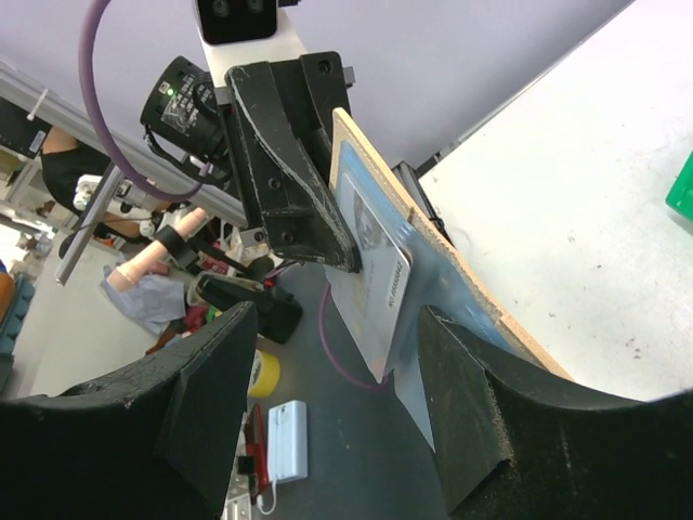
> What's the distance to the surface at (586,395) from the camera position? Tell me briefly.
Looks like 2.7 inches.
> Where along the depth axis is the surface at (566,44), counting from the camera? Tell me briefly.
The depth is 27.0 inches.
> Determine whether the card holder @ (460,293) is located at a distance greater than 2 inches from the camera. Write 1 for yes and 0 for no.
1
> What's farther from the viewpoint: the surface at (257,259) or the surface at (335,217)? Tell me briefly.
The surface at (257,259) is further away.
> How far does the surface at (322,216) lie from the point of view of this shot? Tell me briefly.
Approximately 7.2 inches.
